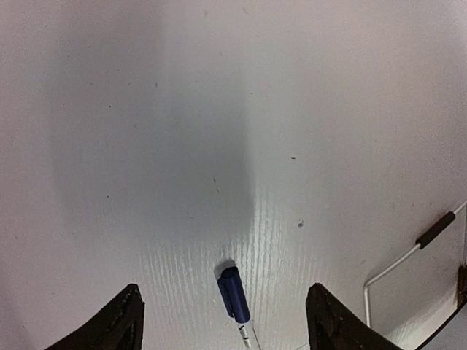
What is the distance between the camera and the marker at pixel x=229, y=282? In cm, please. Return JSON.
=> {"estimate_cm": 14.8}
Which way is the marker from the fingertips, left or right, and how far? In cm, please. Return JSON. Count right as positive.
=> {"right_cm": 0.1}
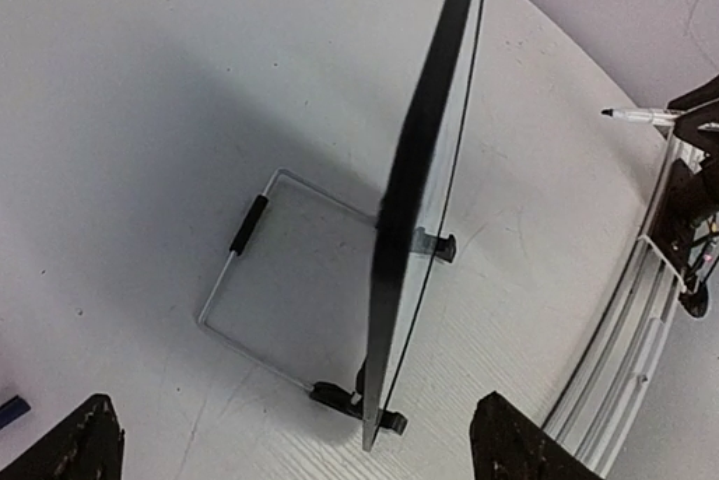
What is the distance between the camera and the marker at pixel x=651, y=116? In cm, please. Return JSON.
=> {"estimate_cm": 23.1}
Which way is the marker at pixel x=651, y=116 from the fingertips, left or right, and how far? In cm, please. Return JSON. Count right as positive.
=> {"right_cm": 20.8}
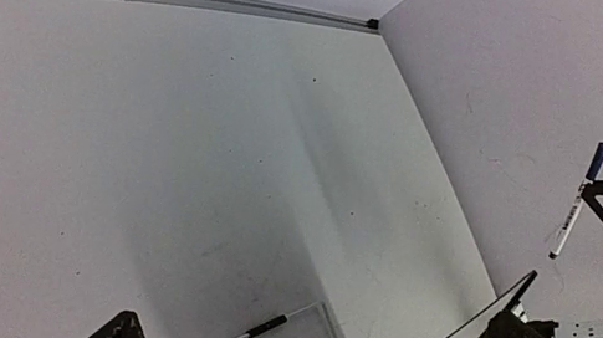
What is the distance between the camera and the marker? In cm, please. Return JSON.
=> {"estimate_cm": 39.1}
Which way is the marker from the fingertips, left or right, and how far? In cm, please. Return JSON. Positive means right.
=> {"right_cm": 30.0}
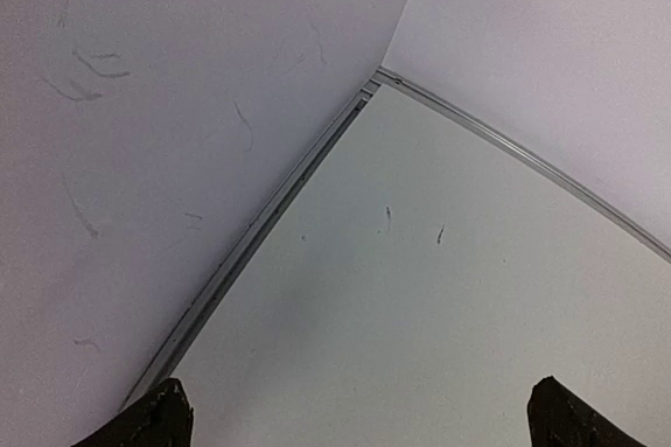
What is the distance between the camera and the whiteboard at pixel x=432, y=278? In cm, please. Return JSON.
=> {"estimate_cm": 39.8}
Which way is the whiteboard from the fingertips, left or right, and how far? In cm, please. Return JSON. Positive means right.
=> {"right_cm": 6.9}
